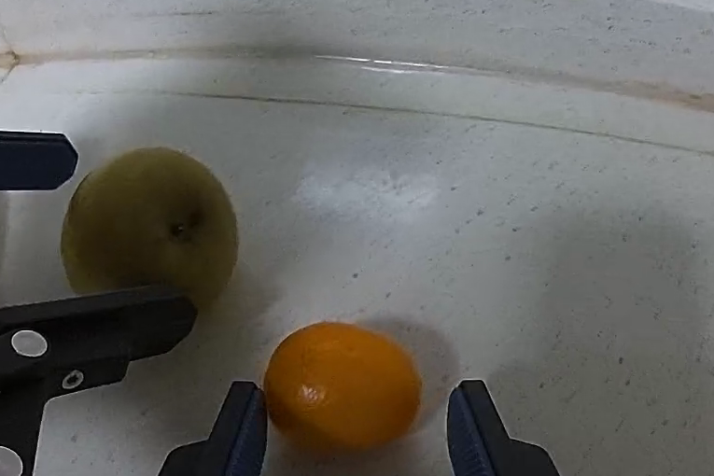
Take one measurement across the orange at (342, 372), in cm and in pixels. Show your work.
True span ≈ 2.8 cm
Endpoints: (342, 323), (342, 450)
Apparent span = 450 - 323 = 127 px
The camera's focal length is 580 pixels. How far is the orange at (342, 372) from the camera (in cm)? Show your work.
Distance from the camera = focal length · true span / apparent span = 580 · 2.8 / 127 = 12.8 cm
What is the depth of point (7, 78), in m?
0.26
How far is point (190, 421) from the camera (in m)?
0.14
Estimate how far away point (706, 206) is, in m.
0.17
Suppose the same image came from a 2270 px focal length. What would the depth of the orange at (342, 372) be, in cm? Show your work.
Distance from the camera = focal length · true span / apparent span = 2270 · 2.8 / 127 = 50.0 cm
